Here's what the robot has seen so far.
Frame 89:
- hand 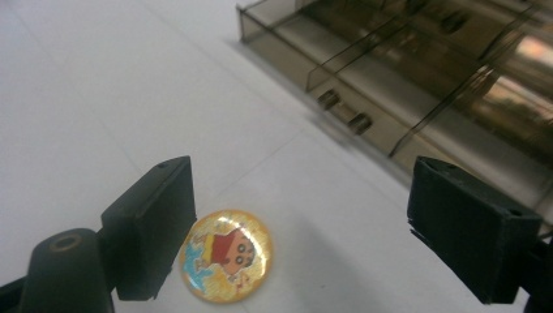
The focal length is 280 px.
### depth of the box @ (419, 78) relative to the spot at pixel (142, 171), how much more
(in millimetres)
42

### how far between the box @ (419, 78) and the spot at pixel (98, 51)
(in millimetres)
248

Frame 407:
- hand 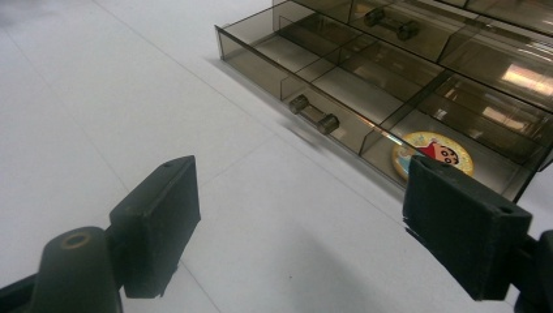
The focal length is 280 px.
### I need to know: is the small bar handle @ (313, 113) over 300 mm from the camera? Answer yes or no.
No.

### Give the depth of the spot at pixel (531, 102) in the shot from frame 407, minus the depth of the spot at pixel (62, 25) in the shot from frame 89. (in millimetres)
-82

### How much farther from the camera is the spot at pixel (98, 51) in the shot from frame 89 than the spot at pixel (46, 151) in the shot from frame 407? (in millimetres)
43

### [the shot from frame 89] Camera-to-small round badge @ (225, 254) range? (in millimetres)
134

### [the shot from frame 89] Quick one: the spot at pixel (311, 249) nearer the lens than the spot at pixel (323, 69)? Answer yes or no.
Yes.

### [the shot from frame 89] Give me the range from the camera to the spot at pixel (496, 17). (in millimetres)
150

